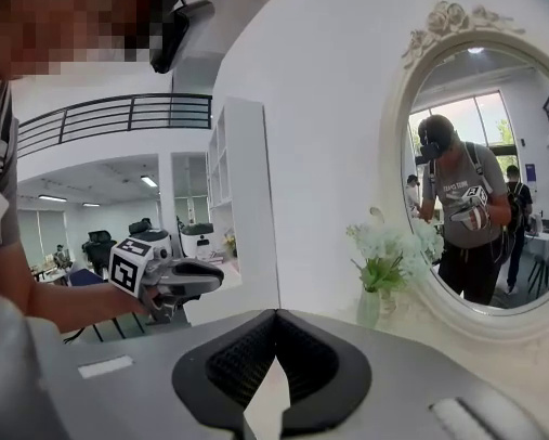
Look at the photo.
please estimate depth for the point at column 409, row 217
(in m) Its depth is about 0.328 meters.
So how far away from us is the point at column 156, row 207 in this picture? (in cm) Roughly 537.4 centimeters from the viewpoint.
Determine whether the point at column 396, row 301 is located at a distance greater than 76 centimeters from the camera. Nope
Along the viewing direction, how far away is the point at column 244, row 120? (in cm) It's roughly 94.9 centimeters from the lens.
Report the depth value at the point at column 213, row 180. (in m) Approximately 1.501 meters.
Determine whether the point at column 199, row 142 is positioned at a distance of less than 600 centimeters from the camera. Yep
